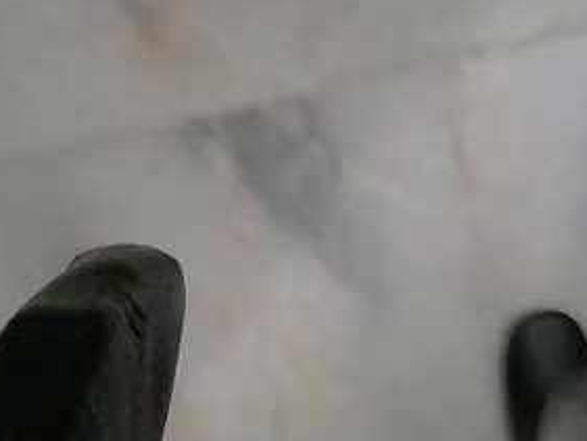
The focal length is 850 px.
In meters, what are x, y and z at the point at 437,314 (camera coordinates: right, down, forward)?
(0.109, 0.072, 0.636)

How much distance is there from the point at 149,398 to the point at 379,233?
0.568 m

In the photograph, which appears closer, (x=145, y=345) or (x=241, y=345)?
(x=145, y=345)

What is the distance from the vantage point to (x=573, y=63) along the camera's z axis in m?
0.626

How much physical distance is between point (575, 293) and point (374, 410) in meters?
0.175

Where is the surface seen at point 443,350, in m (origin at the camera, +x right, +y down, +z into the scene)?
(0.113, 0.099, 0.633)

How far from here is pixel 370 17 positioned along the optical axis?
0.664 meters

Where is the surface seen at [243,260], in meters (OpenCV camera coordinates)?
(-0.041, 0.032, 0.674)

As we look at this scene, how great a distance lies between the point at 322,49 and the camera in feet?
2.202

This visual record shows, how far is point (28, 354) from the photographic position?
7.0 cm

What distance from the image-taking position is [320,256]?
2.165 ft

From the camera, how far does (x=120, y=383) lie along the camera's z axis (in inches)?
2.93

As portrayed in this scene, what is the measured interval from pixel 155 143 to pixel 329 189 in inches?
5.93

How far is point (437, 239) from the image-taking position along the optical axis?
2.098ft

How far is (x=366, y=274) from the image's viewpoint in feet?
2.134

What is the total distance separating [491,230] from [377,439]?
18.2 centimetres

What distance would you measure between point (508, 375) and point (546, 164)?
0.528 feet

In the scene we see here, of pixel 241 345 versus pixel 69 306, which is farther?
pixel 241 345

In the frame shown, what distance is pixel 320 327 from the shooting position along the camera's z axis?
656 mm

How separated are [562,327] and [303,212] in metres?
0.215
